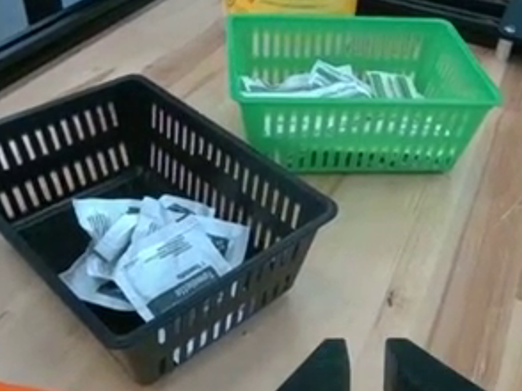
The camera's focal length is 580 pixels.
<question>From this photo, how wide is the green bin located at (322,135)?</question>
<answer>6.0 in</answer>
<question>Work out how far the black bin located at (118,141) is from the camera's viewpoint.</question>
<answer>12.8 in</answer>
